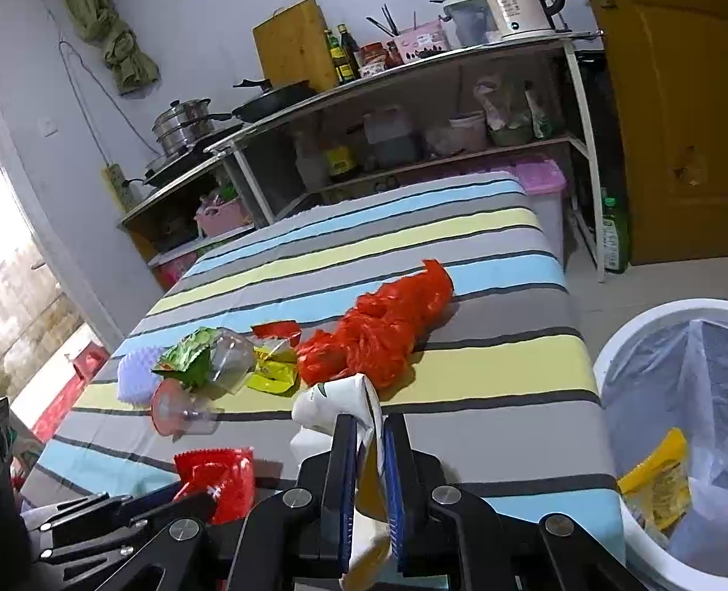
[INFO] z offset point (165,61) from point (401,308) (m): 1.091
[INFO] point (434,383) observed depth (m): 0.208
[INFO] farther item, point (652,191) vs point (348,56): point (348,56)
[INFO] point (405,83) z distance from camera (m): 1.158
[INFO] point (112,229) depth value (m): 1.269
